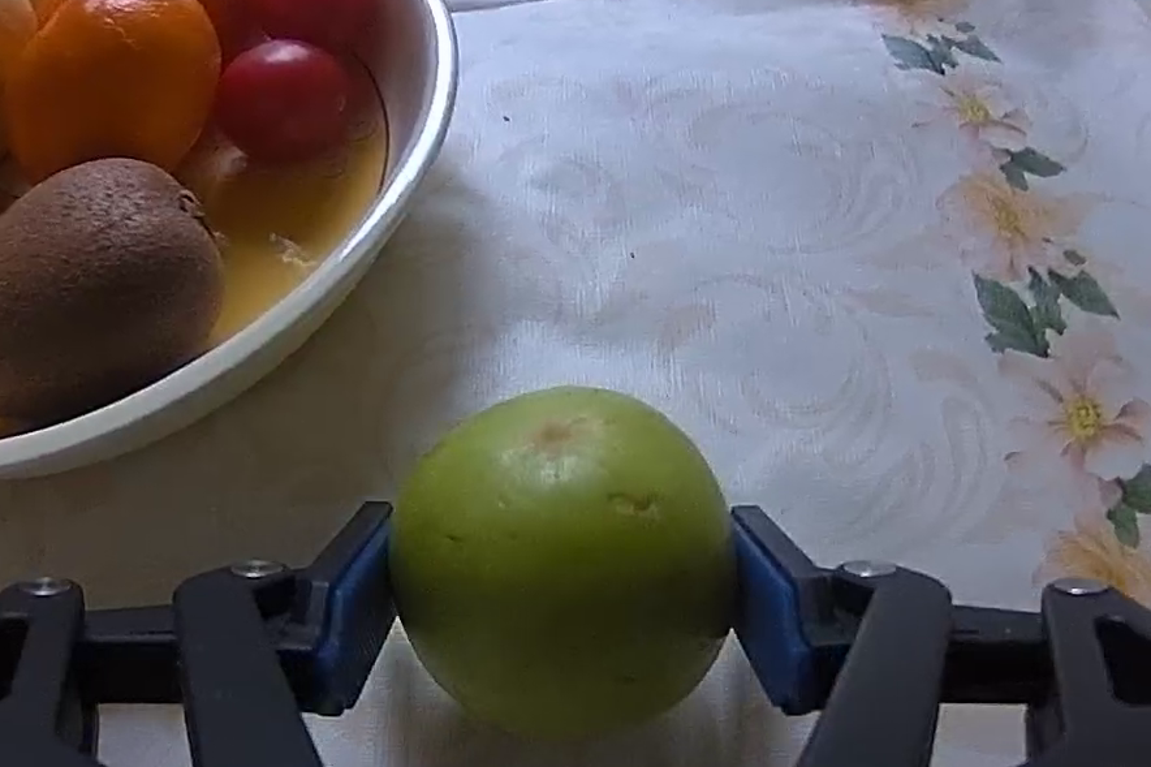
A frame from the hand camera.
Between the bowl and the green apple, the one more in the foreground is the green apple.
To fit around the green apple, the fingers should spread 4 centimetres.
